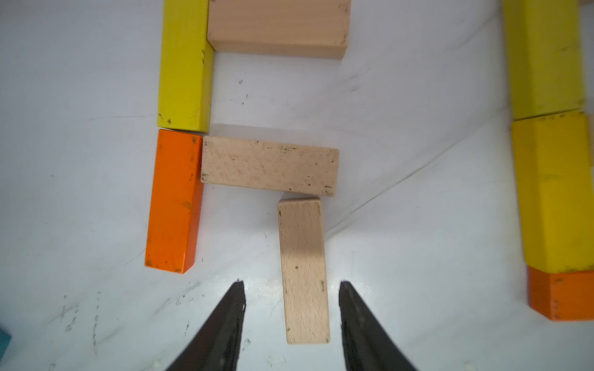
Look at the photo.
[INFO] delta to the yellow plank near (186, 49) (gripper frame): Left 6 centimetres; up 10 centimetres; forward 8 centimetres.
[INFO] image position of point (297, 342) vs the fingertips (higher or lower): Lower.
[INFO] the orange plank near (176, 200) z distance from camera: 13 centimetres.
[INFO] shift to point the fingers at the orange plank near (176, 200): Left 7 centimetres; up 2 centimetres.
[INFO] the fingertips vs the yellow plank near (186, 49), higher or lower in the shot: Lower.
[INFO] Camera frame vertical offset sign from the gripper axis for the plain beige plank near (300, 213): Up.
